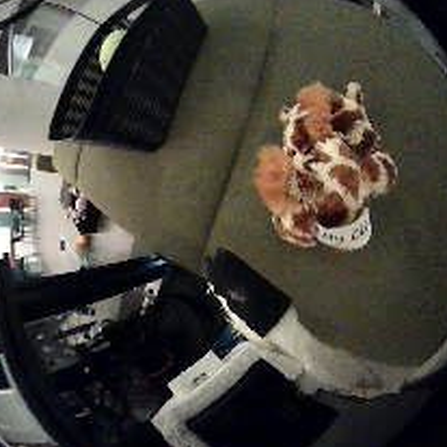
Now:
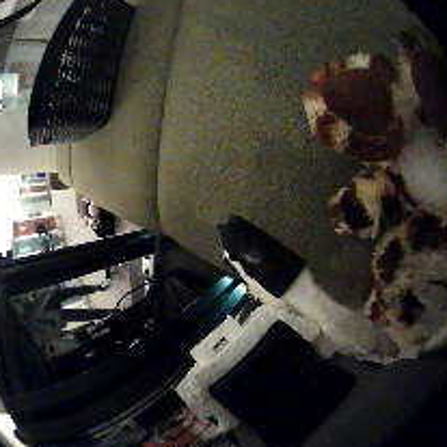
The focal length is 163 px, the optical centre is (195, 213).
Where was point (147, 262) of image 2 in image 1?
[152, 284]
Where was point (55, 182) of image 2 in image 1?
[45, 165]
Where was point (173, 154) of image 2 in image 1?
[237, 220]
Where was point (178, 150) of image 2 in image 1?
[243, 218]
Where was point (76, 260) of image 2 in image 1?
[99, 285]
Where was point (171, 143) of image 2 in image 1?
[237, 209]
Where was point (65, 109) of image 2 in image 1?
[122, 126]
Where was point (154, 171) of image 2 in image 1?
[208, 223]
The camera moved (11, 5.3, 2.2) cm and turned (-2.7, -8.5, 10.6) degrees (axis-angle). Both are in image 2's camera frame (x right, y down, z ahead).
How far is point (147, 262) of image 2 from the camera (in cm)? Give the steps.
In image 1: (152, 284)
Lens distortion: small
Corrected for the turn = (152, 284) rotated by (2.7, 8.5, -10.6) degrees = (190, 278)
Disparity in x = 190 - 147 = 43 px
Pixels from centre = 190 - 195 = -5 px
Depth = (focal length * move right - pixels from centre * move ahead) / disparity = (163 * 11 - (-5) * 2.2) / 43 = (1793 - (-11)) / 43 = 1804 / 43 = 42.0 cm
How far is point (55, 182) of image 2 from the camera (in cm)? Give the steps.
In image 1: (45, 165)
Lens distortion: too large to triangulate
Depth ~ 179.7 cm
